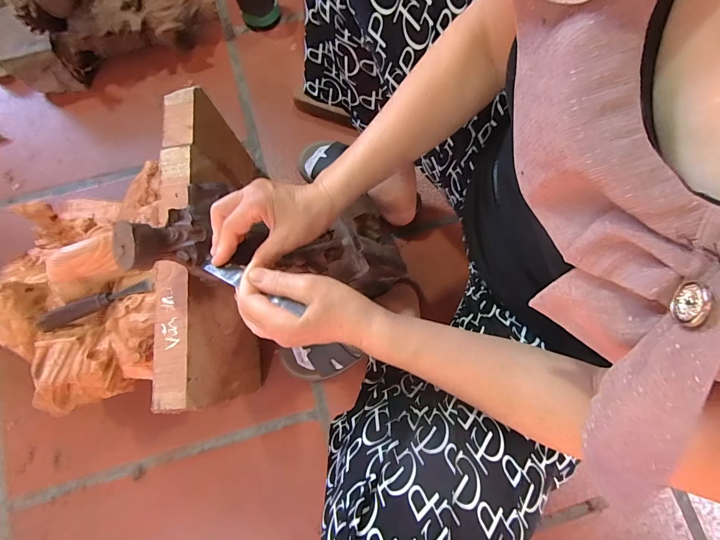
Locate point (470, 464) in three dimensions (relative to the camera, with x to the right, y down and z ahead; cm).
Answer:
(9.3, 16.3, 30.6)

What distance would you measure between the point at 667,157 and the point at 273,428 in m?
0.607

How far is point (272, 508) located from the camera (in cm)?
57.3

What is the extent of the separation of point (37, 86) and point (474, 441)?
94.7 cm

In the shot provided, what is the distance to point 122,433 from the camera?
0.588 m

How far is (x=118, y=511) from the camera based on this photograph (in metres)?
0.567

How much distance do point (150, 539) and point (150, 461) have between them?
11.3cm

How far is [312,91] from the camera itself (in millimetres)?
529

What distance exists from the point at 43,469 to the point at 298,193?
2.064ft

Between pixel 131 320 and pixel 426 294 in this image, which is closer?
pixel 131 320

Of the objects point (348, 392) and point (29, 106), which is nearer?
point (348, 392)

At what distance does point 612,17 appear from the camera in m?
0.139

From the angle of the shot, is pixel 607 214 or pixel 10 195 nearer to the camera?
pixel 607 214

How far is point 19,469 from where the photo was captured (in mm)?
575

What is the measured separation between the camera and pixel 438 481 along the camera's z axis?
0.973 ft

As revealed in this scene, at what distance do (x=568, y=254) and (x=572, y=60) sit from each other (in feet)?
0.286

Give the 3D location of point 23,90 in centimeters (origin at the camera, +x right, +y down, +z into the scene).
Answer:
(-66.5, -35.5, 72.1)

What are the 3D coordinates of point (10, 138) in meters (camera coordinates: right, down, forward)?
(-0.667, -0.252, 0.695)

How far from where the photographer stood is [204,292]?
0.442 m

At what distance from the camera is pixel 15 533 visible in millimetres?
558

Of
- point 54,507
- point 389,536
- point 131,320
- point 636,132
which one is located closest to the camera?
point 636,132

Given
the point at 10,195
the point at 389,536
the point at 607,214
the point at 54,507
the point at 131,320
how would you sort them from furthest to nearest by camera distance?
the point at 10,195 → the point at 54,507 → the point at 131,320 → the point at 389,536 → the point at 607,214

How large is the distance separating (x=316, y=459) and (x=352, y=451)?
270 millimetres
